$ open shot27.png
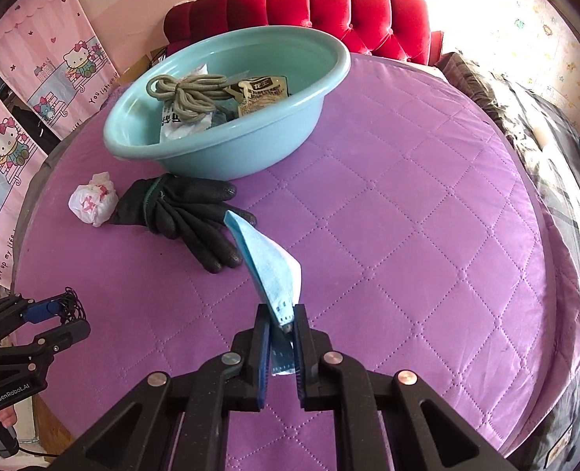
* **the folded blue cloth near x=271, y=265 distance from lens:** 11.7 centimeters
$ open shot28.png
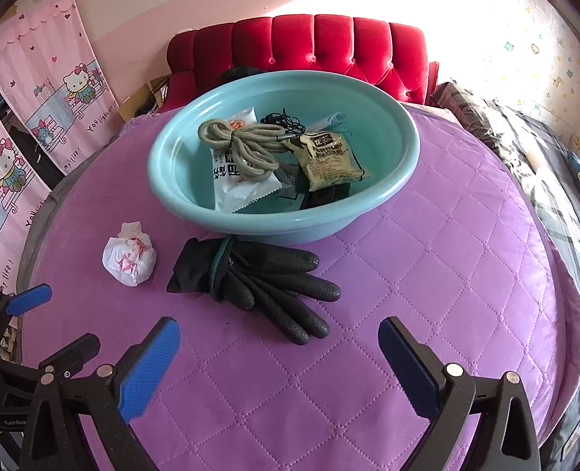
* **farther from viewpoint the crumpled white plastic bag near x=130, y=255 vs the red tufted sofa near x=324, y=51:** The red tufted sofa
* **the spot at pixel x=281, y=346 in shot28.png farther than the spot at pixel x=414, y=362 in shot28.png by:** 11.9 centimeters
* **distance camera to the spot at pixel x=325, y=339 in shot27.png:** 9.2 centimeters
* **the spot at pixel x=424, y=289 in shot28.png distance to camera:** 20.1 centimeters
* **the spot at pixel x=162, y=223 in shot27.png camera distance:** 19.5 centimeters
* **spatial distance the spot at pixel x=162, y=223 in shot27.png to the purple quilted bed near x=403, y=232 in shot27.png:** 21.0 centimeters
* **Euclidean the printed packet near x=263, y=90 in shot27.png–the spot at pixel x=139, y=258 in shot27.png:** 22.0 centimeters
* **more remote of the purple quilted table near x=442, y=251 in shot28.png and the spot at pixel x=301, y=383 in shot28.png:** The purple quilted table near x=442, y=251 in shot28.png
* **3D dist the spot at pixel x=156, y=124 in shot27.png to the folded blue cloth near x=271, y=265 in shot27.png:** 26.9 centimeters
